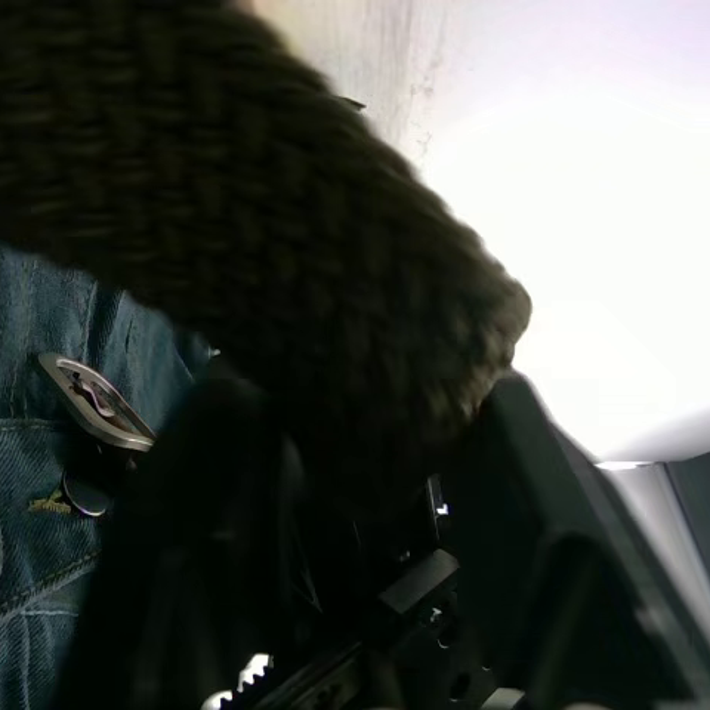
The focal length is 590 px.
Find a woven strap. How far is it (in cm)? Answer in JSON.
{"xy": [145, 144], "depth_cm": 5.8}
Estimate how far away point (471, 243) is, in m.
0.061
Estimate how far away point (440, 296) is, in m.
0.060
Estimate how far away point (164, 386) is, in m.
0.291
